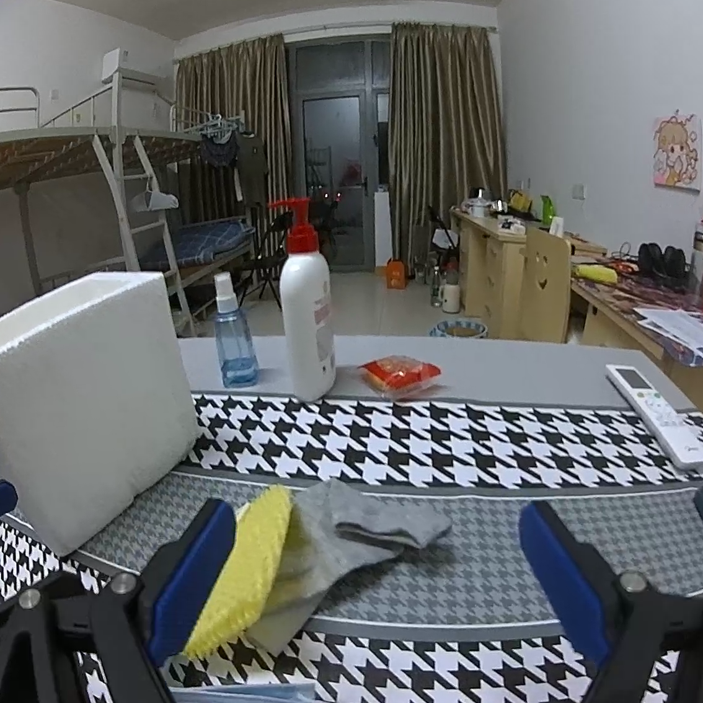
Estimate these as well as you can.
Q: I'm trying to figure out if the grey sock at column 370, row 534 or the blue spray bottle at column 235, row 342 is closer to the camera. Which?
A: grey sock
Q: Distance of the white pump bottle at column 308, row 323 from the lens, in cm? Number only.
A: 34.5
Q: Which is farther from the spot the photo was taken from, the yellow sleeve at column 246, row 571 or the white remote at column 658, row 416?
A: white remote
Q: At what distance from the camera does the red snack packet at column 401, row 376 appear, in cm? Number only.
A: 38.2
